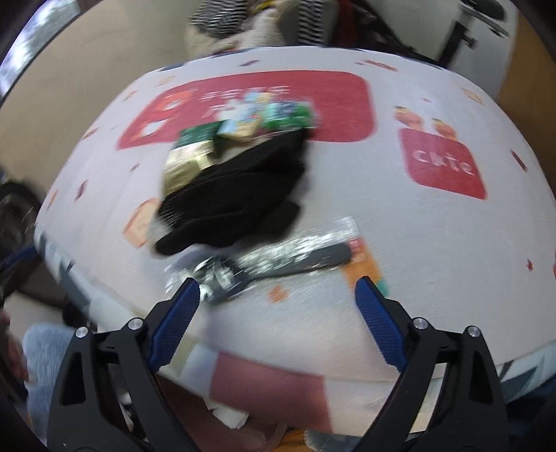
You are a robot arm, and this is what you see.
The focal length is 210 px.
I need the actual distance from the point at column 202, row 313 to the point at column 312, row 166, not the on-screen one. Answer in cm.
13.9 cm
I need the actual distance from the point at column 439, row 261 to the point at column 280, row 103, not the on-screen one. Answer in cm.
19.8 cm
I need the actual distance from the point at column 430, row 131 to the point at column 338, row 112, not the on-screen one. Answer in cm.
10.6 cm
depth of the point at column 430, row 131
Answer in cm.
17.3 cm
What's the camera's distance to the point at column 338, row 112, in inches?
8.0 in
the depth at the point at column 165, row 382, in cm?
11.2 cm
